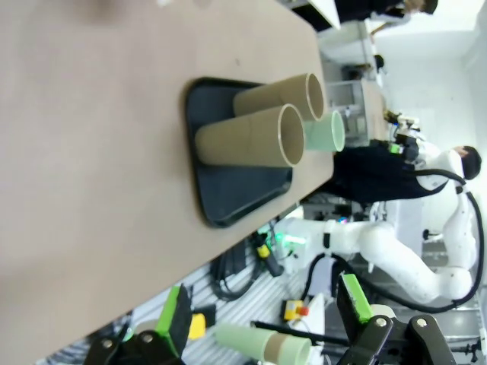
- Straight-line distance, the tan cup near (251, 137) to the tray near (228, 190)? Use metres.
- approx. 0.165 m
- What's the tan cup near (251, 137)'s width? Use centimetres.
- approx. 7.5 cm
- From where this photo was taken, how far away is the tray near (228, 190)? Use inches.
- approx. 20.1 in
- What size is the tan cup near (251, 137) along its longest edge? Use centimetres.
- approx. 17.1 cm
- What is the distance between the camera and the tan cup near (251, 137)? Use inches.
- approx. 14.5 in
